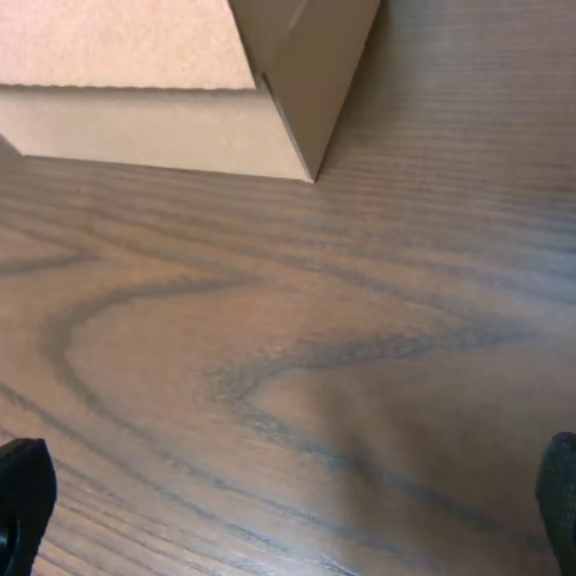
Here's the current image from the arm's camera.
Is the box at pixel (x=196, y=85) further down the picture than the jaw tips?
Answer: No.
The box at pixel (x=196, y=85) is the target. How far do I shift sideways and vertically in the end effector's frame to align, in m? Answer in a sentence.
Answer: Move the gripper 0.034 m left and 0.060 m up.
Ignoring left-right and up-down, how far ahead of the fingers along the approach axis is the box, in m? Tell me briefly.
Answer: 0.123 m or so.
